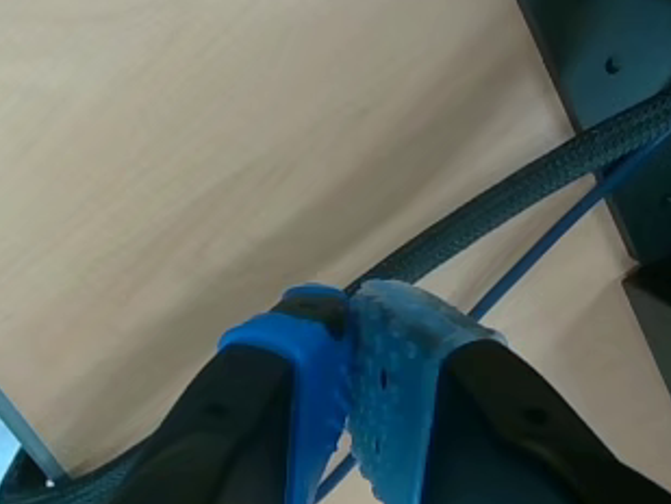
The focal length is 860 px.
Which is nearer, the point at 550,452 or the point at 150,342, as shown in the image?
the point at 550,452

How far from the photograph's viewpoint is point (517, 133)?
33.1cm

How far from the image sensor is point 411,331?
11.0cm

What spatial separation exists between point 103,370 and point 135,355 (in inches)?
0.53

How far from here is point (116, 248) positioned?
0.306 m

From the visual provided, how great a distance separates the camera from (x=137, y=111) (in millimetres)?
296

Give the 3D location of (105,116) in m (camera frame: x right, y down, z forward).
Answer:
(-0.080, -0.047, 0.294)

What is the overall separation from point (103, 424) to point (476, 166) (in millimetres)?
173

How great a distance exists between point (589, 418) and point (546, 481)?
30.7 cm

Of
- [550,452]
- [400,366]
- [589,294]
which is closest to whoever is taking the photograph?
[550,452]

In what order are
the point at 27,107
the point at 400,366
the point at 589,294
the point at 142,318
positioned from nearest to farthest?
the point at 400,366
the point at 27,107
the point at 142,318
the point at 589,294

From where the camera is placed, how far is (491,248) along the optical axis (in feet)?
1.114

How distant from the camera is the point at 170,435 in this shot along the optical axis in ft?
0.288

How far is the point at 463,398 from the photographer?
3.77 inches

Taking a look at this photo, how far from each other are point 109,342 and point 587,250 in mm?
191

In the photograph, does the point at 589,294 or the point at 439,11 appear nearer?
the point at 439,11

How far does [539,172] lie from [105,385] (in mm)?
176

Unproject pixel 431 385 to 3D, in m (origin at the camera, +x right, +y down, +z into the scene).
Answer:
(0.011, 0.016, 0.104)

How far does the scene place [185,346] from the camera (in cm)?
32.1

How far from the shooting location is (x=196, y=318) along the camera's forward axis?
319mm

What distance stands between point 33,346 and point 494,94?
195 mm

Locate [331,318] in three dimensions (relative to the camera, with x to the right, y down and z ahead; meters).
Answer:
(-0.001, 0.009, 0.118)

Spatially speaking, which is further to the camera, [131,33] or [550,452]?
[131,33]
